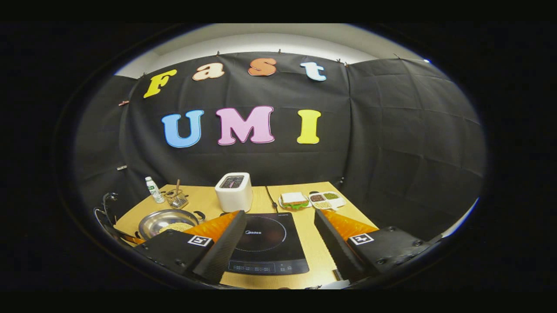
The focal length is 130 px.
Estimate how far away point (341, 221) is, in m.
0.104
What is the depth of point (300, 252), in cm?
26.9
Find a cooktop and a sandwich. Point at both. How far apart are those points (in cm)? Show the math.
Cooktop: at (267, 254), depth ≈ 25.7 cm
Sandwich: at (294, 201), depth ≈ 52.6 cm
Offset across the image ≈ 13.1 cm
Depth offset = 52.6 - 25.7 = 26.9 cm
Total distance = √(offset across the image² + depth offset²) = √(13.1² + 26.9²) = 29.9 cm
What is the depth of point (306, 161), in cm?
87.3
